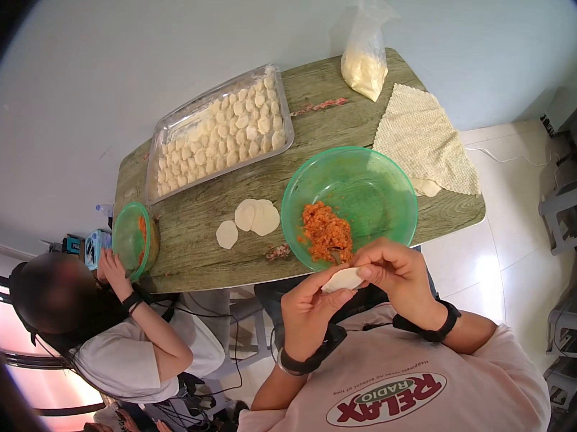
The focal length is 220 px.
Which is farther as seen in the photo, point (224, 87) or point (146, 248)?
point (224, 87)

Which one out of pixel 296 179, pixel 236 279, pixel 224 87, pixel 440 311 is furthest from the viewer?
pixel 224 87

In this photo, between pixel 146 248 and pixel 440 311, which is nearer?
pixel 440 311

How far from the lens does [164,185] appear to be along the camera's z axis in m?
0.582

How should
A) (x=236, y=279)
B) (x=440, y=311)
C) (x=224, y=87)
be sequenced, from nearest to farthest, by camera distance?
(x=440, y=311), (x=236, y=279), (x=224, y=87)

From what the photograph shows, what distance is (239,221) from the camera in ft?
1.649

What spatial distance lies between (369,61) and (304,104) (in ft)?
0.698

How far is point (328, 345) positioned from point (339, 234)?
0.205 m

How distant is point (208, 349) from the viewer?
582 mm

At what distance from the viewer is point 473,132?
966 mm

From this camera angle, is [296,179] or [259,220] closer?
[296,179]

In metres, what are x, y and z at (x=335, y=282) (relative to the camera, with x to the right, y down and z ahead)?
(0.054, 0.078, 0.248)

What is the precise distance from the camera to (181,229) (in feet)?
1.839

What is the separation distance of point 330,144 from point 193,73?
564 mm

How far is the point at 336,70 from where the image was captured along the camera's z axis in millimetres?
532

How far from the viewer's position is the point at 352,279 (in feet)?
0.805

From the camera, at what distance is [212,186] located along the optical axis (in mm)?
553

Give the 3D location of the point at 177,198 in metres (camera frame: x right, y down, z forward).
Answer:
(-0.325, -0.047, 0.586)

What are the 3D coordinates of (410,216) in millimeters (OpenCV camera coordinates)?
(203, 2, 331)

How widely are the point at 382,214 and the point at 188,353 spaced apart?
562mm

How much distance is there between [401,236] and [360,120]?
29.5 centimetres

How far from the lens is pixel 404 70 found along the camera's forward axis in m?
0.463

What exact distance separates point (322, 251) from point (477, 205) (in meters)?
0.355
